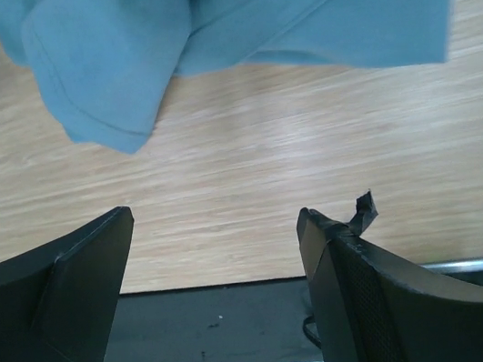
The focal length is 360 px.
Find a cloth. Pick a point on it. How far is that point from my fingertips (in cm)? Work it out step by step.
Where the fingertips would meet: pixel (213, 216), depth ≈ 14.9 cm
Cloth: pixel (103, 27), depth ≈ 19.7 cm
Ahead = object depth − fingertip depth = 19.7 − 14.9 = 4.8 cm
Right of the fingertips ≈ -6.3 cm
Down from the fingertips ≈ -9.9 cm
Total distance = √(ahead² + right² + down²) = √(4.8² + (-6.3)² + (-9.9)²) = 12.7 cm
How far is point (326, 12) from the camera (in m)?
0.222
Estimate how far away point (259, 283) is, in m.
0.343
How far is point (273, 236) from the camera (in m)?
0.318
